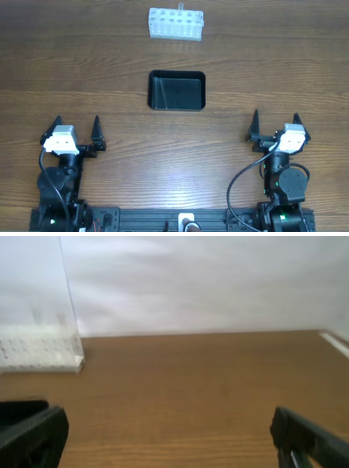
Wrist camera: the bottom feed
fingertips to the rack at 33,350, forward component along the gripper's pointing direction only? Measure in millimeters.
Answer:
279 mm.
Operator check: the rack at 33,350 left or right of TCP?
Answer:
Left.
